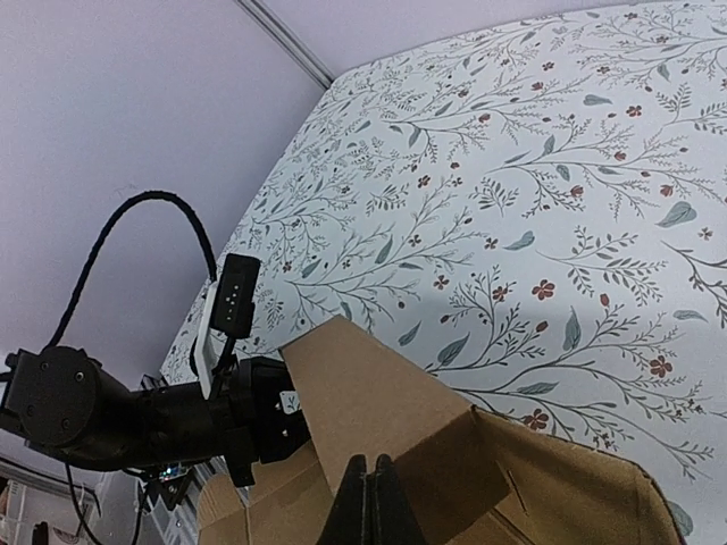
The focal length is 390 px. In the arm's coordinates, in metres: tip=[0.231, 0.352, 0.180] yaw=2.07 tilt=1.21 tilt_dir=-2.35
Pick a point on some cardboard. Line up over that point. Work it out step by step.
Cardboard: at (485, 479)
Where the gripper would land: (414, 477)
Offset right in the picture ~ 0.014 m
Offset up in the picture ~ -0.002 m
Picture right, in the arm's axes = (cos(yaw), sin(yaw)) = (cos(2.07), sin(2.07)) = (-0.479, 0.878)
Picture up, in the arm's axes = (-sin(yaw), cos(yaw)) = (-0.878, -0.479)
Move = offset right * picture right + offset up * picture up = 0.014 * (-0.479, 0.878) + (-0.002) * (-0.878, -0.479) = (-0.005, 0.013) m
New position = tip + move = (0.231, 0.352) + (-0.005, 0.013) = (0.226, 0.365) m
Distance to move = sqrt((-0.005)**2 + 0.013**2) = 0.014 m
Already lined up (within 0.02 m)? 0.014 < 0.02, so yes
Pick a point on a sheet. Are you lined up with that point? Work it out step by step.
Sheet: at (501, 195)
Where the gripper would land: (414, 477)
Offset right in the picture ~ 0.031 m
Offset up in the picture ~ 0.244 m
Picture right, in the arm's axes = (cos(yaw), sin(yaw)) = (cos(2.07), sin(2.07)) = (-0.479, 0.878)
Picture up, in the arm's axes = (-sin(yaw), cos(yaw)) = (-0.878, -0.479)
Move = offset right * picture right + offset up * picture up = 0.031 * (-0.479, 0.878) + 0.244 * (-0.878, -0.479) = (-0.229, -0.090) m
New position = tip + move = (0.231, 0.352) + (-0.229, -0.090) = (0.002, 0.262) m
Distance to move = sqrt((-0.229)**2 + (-0.090)**2) = 0.246 m
Lined up (within 0.02 m)? 0.246 >= 0.02, so no
